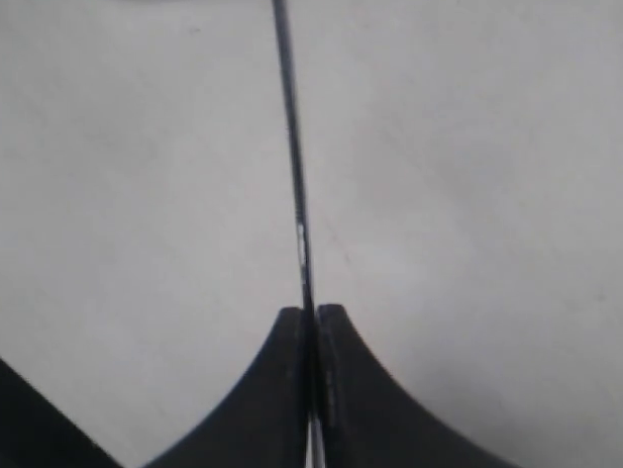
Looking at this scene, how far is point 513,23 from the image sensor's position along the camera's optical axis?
155mm

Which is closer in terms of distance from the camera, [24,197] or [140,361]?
[24,197]

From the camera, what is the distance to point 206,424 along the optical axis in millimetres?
73

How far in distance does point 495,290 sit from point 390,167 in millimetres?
62

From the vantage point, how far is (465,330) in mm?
196

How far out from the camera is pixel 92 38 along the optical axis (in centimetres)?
16.7

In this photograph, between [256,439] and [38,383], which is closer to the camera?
[256,439]

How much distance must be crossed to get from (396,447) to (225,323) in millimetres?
147

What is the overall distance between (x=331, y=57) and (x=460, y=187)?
0.06m

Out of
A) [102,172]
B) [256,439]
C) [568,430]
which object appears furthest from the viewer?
[568,430]

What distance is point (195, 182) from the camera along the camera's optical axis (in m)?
0.18

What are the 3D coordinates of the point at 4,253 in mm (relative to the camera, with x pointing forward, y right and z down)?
(201, -123, 8)

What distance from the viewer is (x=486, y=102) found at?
0.16 metres

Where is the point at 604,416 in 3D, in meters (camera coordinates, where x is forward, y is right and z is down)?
(0.206, 0.117, 0.073)

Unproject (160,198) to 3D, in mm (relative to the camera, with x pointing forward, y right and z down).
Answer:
(186, -57, -13)

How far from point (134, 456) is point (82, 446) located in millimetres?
25

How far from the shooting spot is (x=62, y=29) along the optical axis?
6.56 inches

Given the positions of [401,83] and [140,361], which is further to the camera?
[140,361]

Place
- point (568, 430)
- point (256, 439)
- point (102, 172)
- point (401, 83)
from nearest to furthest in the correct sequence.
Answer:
1. point (256, 439)
2. point (401, 83)
3. point (102, 172)
4. point (568, 430)

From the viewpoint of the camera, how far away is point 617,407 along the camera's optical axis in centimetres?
20.3

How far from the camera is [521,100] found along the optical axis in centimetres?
16.3

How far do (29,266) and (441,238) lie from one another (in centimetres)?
16.2

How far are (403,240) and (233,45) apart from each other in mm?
90
